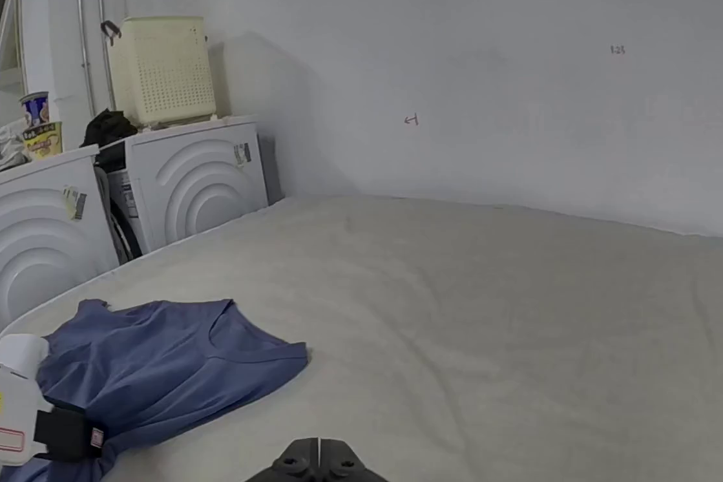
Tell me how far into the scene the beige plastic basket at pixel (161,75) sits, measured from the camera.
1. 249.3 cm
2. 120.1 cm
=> 2. 120.1 cm
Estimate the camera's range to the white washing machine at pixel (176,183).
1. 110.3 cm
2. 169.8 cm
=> 1. 110.3 cm
